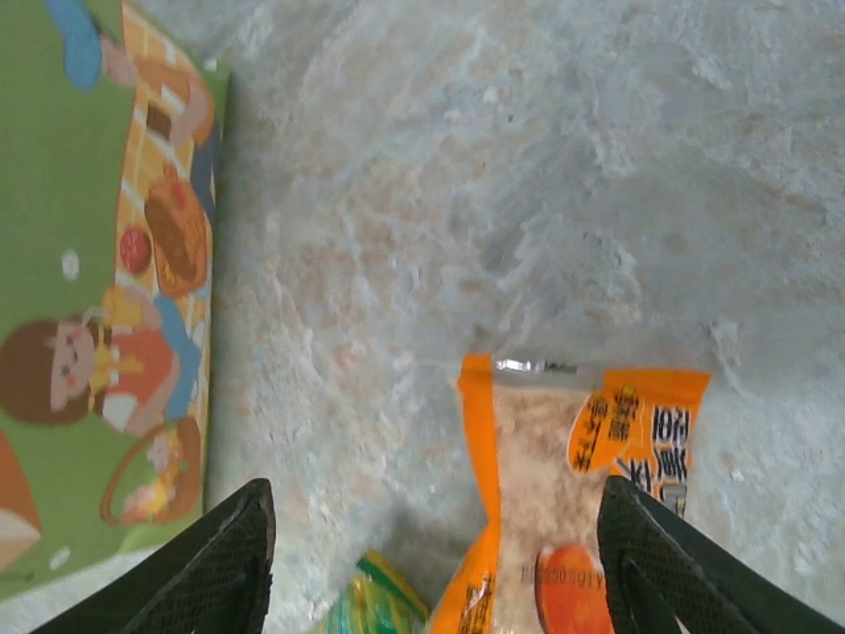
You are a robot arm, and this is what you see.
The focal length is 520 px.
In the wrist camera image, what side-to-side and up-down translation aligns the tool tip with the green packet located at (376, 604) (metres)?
0.019 m to the left / 0.084 m down.

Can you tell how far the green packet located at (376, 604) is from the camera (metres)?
0.167 m.

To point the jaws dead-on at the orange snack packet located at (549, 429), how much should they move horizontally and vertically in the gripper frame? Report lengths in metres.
0.034 m to the right / 0.027 m down.

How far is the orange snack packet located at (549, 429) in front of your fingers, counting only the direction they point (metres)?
0.057 m.

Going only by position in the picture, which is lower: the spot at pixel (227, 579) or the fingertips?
The spot at pixel (227, 579).

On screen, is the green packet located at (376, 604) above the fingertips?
No.

